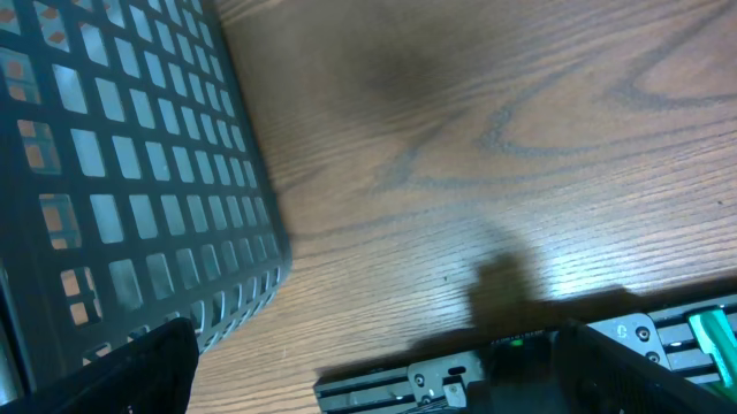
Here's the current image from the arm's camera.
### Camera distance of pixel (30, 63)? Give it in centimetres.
16.9cm

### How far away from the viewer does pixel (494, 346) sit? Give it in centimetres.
32.1cm

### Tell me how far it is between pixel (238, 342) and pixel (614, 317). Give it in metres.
0.370m

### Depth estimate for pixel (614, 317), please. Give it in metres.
0.295m

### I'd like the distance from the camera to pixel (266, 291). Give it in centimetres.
33.1cm

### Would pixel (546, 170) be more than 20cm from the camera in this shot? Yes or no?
yes

